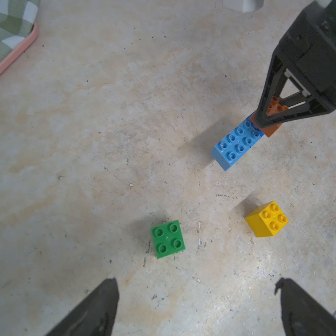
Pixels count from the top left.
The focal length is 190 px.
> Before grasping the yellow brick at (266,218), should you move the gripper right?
yes
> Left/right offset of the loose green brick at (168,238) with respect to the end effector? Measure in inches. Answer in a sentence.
The lateral offset of the loose green brick at (168,238) from the gripper fingertips is 1.0 inches left.
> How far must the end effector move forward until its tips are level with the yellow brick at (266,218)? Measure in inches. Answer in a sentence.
Measured along the approach axis, the fingertips are short of the yellow brick at (266,218) by 4.9 inches.
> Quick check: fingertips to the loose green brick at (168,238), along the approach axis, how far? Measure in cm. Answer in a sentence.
For the fingertips to be even with the loose green brick at (168,238), the arm must advance 9.0 centimeters.
